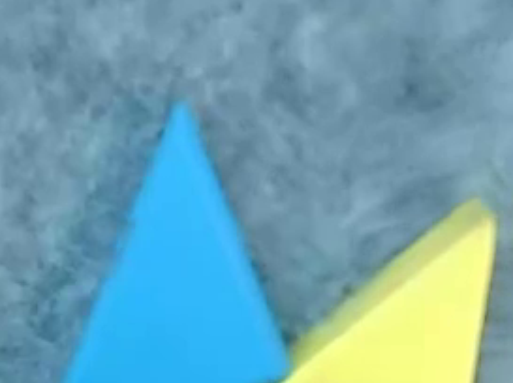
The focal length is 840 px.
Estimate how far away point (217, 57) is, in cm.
9.6
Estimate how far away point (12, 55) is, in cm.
9.7
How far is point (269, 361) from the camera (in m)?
0.099
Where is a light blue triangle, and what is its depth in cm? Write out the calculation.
Position in the image: (168, 299)
Edges: (106, 280), (285, 353)
Size in pixels = √((285 − 106)² + (353 − 280)²) = 193 px
Real size ≈ 2.3 cm
Distance = focal length × real size ÷ size in pixels = 840 × 2.3 ÷ 193 = 10.0 cm
